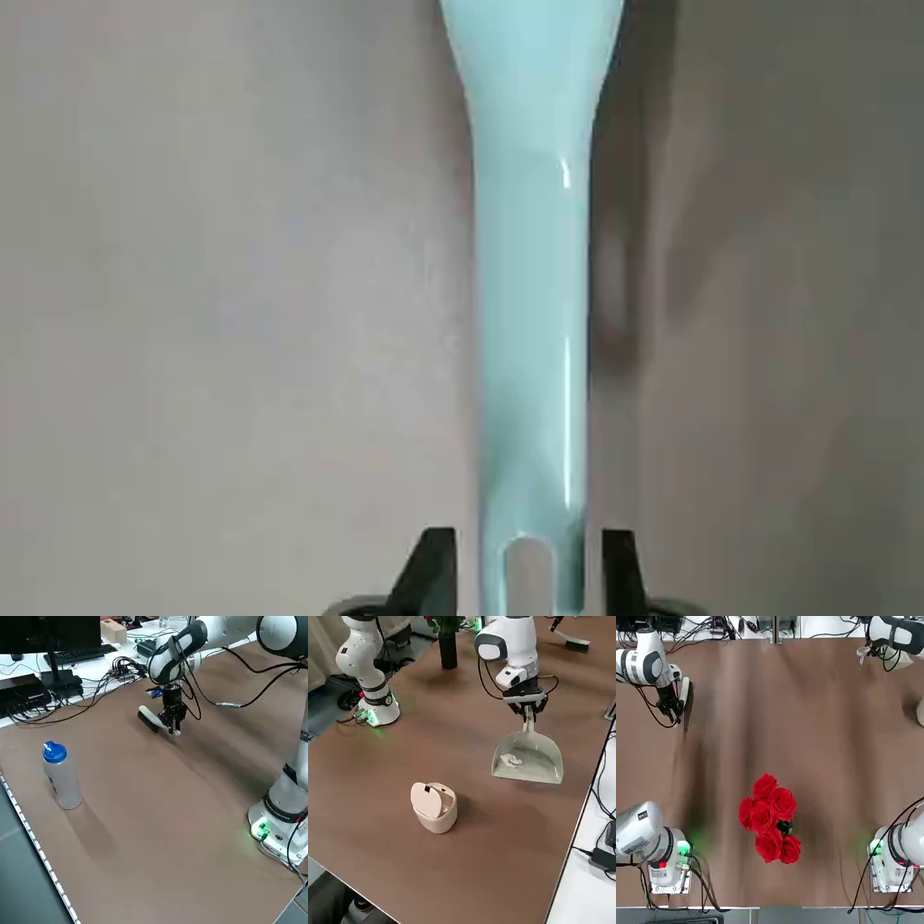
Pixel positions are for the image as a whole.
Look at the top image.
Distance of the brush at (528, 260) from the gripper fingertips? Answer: 7.0 centimeters
